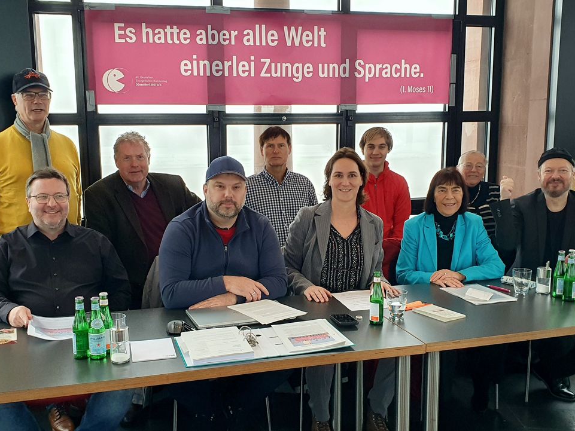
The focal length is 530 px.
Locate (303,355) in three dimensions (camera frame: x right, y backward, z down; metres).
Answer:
(0.06, -1.90, 0.50)

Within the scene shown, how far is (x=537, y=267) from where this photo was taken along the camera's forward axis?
9.58 ft

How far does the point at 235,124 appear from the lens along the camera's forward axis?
436 cm

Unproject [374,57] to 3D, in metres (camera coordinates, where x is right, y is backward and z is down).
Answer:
(0.74, -4.52, -1.34)

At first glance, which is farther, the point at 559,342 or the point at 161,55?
the point at 161,55

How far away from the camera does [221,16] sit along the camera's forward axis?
4128 mm

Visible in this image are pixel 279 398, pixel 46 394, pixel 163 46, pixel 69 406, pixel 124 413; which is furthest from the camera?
pixel 163 46

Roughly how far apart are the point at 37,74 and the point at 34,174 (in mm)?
1010

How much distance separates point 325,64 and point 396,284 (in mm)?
2116

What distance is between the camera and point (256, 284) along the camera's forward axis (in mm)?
2475

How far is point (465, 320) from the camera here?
7.43 feet

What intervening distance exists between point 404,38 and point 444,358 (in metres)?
2.77

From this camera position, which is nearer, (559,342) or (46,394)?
(46,394)

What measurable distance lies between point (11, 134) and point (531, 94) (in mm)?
4088

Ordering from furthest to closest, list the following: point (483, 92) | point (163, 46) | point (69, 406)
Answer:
point (483, 92) > point (163, 46) > point (69, 406)

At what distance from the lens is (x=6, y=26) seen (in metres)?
3.65

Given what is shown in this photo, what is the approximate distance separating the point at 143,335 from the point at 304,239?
109 centimetres

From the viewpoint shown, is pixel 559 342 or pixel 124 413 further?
pixel 559 342

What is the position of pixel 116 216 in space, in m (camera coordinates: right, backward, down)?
(-1.01, -3.15, 0.01)

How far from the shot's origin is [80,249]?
253cm

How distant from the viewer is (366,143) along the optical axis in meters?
3.93

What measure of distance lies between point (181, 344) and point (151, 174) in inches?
66.2

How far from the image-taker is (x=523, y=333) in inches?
83.3
